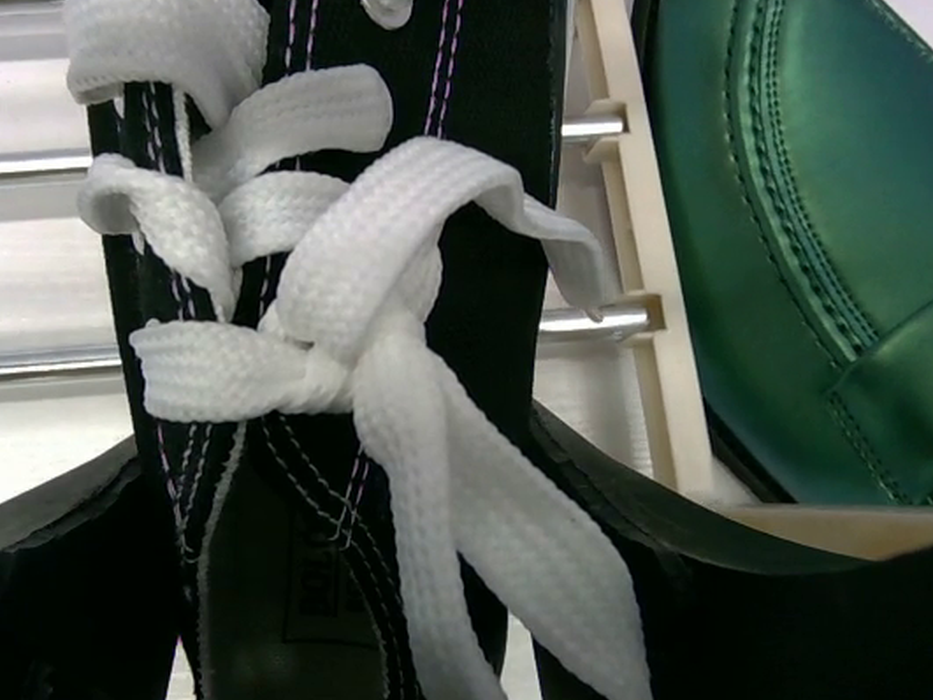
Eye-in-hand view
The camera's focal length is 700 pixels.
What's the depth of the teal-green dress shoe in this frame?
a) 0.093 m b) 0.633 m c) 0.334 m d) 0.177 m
d)

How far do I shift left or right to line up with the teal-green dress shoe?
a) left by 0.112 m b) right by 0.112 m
b)

